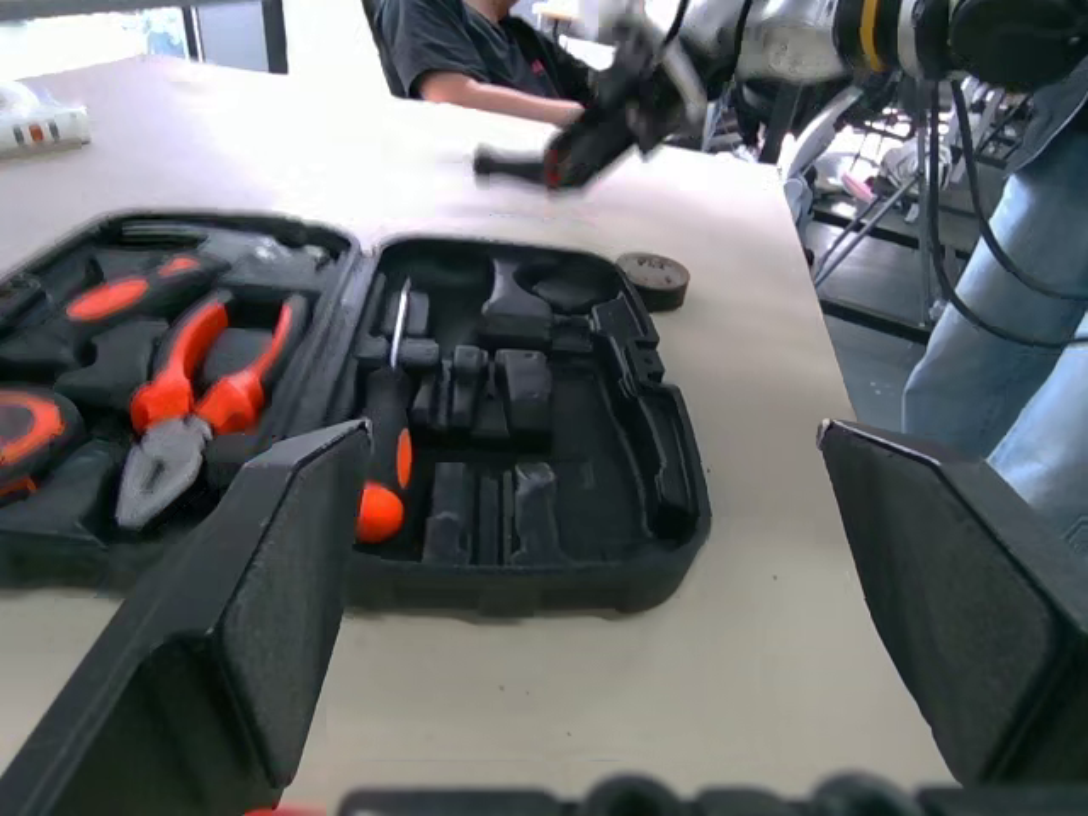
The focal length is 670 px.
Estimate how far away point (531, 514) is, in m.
0.221
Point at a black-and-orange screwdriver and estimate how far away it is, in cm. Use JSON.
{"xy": [379, 522], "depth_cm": 21.8}
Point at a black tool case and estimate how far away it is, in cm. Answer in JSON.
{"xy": [556, 492], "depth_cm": 23.2}
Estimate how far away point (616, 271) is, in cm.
37.5
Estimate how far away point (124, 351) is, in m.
0.267
